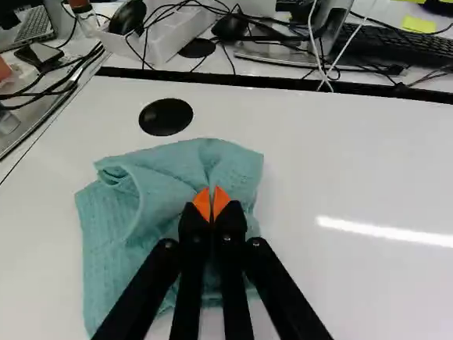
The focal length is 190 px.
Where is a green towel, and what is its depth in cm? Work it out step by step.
Pixel: (130, 208)
Edges: (83, 255), (254, 152)
Size in pixels = √((254 − 83)² + (255 − 152)²) = 200 px
Real size ≈ 21.3 cm
Depth = focal length × real size / size in pixels = 190 × 21.3 / 200 = 20.2 cm
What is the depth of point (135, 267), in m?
0.168
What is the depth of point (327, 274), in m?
0.175
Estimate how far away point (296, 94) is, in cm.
31.9
